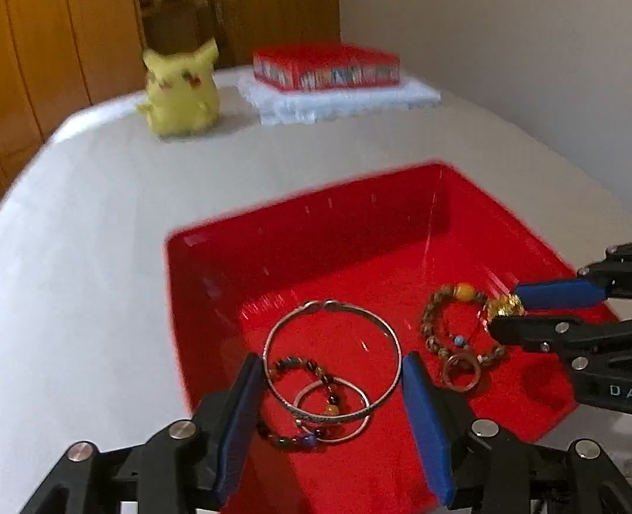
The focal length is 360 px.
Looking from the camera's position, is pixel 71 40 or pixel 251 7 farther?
pixel 251 7

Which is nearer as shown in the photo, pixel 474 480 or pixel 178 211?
pixel 474 480

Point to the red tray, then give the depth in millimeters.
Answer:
(310, 215), 292 millimeters

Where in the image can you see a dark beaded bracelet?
(295,405)

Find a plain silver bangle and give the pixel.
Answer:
[331,360]

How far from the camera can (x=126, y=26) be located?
140.5 centimetres

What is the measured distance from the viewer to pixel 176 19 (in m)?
1.706

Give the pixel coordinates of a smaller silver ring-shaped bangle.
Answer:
[331, 409]

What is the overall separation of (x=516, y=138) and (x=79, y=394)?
68.4 cm

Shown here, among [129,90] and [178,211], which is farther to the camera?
[129,90]

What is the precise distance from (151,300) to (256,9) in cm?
252.4

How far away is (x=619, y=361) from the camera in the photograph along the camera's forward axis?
94 mm

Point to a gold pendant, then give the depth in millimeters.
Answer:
[506,306], 184 millimeters

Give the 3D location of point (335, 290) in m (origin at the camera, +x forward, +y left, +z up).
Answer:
(0.293, -0.016, -0.027)

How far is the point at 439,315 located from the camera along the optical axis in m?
0.263

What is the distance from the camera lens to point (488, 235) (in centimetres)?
27.9

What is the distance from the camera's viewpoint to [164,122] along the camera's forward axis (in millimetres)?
531

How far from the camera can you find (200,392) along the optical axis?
176mm

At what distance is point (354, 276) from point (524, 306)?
0.149 meters

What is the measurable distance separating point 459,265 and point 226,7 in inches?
99.49

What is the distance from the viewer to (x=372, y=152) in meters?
0.474

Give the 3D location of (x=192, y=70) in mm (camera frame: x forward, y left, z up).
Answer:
(492, 197, 295)

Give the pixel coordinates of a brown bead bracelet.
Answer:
[456,326]
